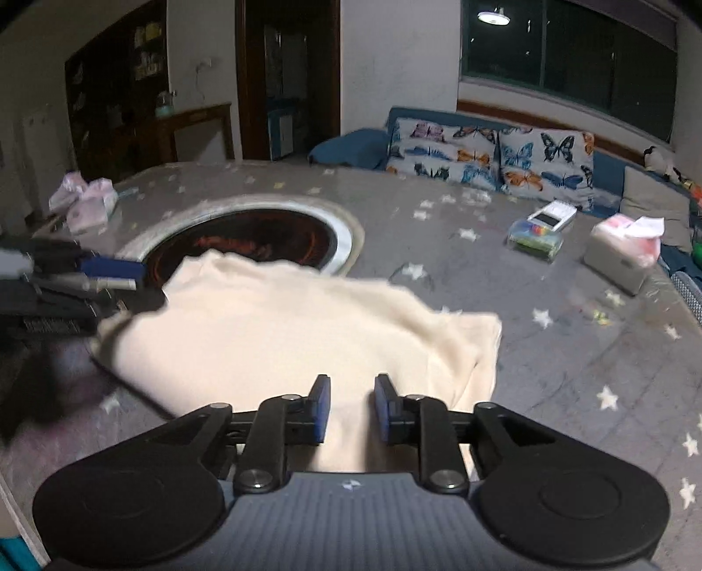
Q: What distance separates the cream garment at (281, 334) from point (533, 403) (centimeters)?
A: About 17.2 centimetres, straight-line.
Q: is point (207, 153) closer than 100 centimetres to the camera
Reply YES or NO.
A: NO
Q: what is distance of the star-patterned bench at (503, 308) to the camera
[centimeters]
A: Maybe 25.9 centimetres.
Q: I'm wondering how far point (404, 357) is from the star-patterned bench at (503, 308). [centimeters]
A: Around 12.6 centimetres.
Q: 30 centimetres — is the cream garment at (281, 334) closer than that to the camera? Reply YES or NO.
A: YES
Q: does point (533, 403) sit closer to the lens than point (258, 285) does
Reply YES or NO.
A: YES
